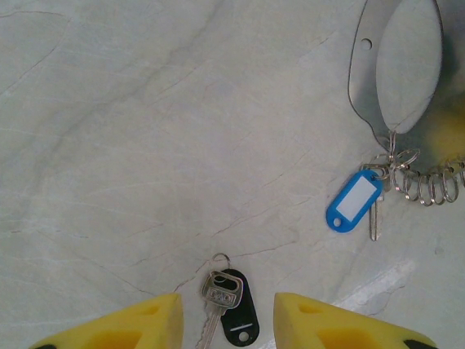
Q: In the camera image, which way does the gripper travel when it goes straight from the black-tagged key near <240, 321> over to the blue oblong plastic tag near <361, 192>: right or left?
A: right
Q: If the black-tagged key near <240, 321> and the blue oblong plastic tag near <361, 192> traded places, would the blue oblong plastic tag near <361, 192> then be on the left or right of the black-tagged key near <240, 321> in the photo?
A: left
